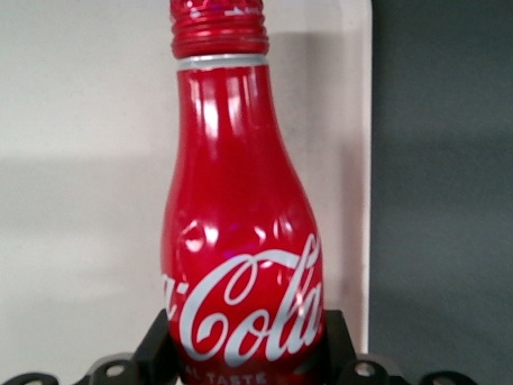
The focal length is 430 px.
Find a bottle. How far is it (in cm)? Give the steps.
Pixel: (241, 265)
Opposite edges: (164, 220), (312, 215)
Size in pixels = sqrt((312 - 164)**2 + (220 - 215)**2) = 148 px
Real size ~ 3.9 cm
Distance from the camera = focal length * real size / size in pixels = 430 * 3.9 / 148 = 11.3 cm
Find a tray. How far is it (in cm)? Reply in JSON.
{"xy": [42, 94], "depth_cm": 18.4}
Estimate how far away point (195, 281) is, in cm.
10.7
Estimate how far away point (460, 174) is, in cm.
18.7
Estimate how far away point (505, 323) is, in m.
0.20
